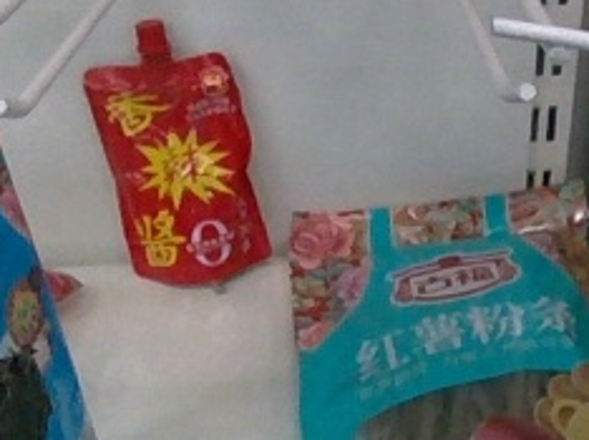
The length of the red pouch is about 17.8 cm.
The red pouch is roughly 9.2 cm across.
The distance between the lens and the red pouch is 63.9 cm.
